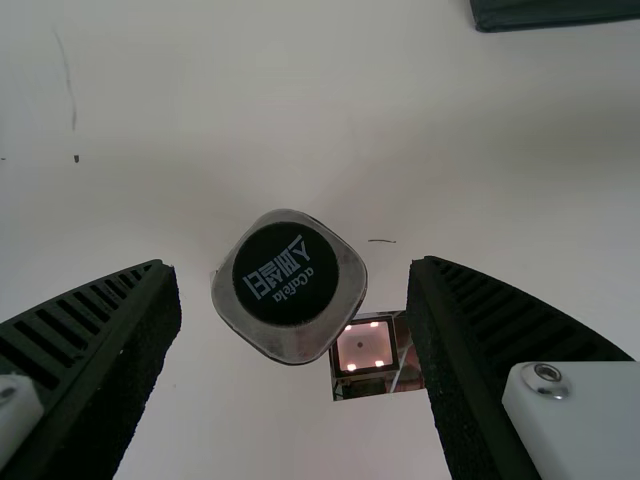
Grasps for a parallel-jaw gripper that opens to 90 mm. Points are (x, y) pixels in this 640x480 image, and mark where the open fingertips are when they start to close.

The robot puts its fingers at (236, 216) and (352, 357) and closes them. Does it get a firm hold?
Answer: Yes

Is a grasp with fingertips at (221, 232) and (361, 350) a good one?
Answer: Yes

